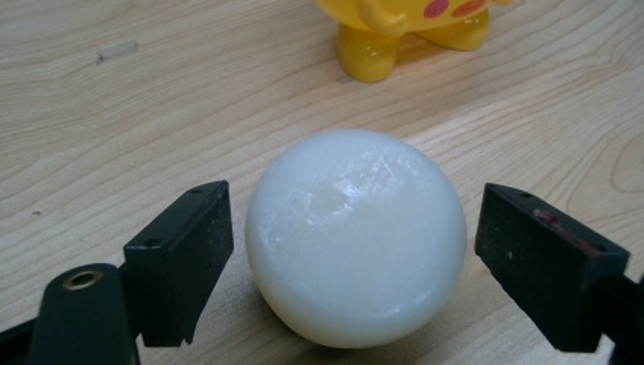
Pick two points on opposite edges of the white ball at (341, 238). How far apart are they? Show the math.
True span ≈ 6.1 cm
Edge pixels: (246, 238), (465, 238)
Span in the image = 465 - 246 = 219 px
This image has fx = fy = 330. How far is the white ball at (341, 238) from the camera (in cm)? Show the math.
Depth = focal length · true span / span in the image = 330 · 6.1 / 219 = 9.2 cm
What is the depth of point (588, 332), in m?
0.065
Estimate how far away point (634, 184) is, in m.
0.144
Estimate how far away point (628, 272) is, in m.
0.109
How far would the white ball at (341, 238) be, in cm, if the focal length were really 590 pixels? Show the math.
Depth = focal length · true span / span in the image = 590 · 6.1 / 219 = 16.4 cm
